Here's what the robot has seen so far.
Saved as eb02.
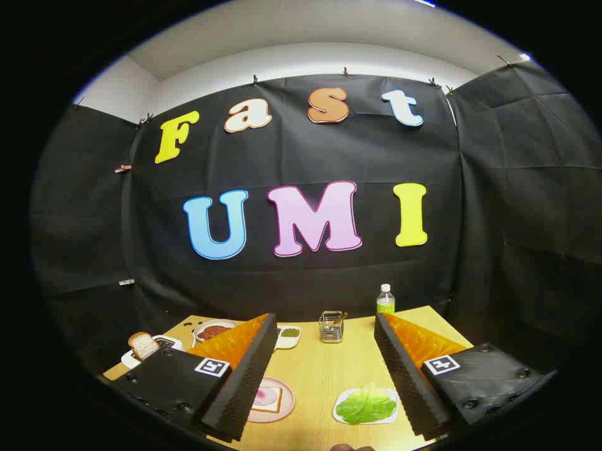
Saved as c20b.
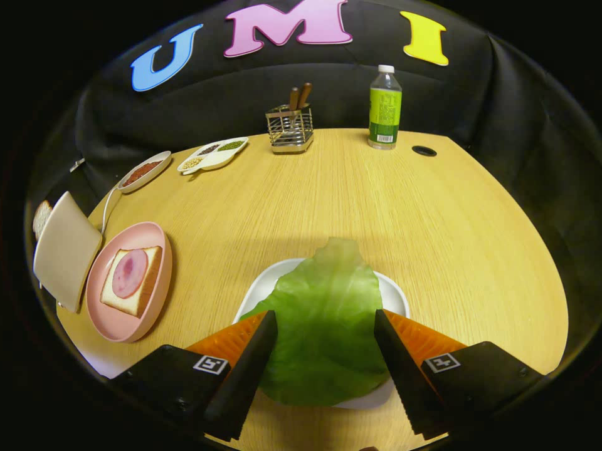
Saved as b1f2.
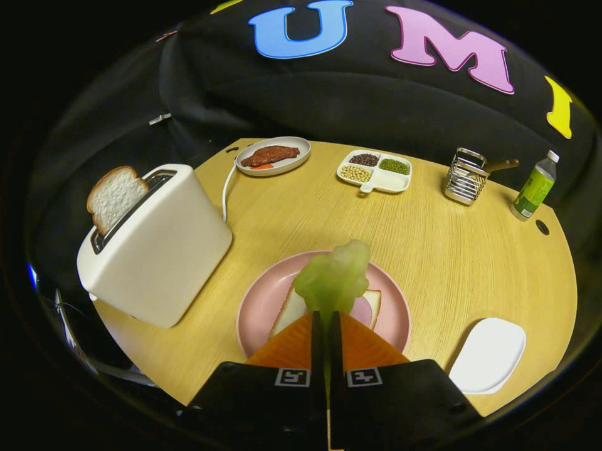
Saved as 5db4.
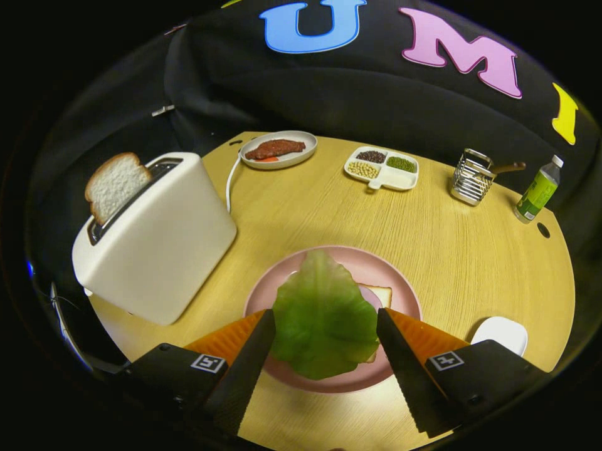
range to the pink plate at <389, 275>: 22.8 cm
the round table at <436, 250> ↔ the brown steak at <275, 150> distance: 45.0 cm
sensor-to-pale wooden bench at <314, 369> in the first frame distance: 46.0 cm
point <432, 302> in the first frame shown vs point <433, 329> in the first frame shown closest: point <433, 329> in the first frame shown
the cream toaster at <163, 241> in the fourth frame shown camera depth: 18.4 cm
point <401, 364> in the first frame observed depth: 6.9 cm
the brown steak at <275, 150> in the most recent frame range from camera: 49.7 cm
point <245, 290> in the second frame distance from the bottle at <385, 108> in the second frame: 41.0 cm
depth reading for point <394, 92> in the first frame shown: 86.0 cm
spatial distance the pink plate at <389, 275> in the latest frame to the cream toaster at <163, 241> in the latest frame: 26.4 cm
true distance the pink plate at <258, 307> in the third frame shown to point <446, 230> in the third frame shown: 33.8 cm
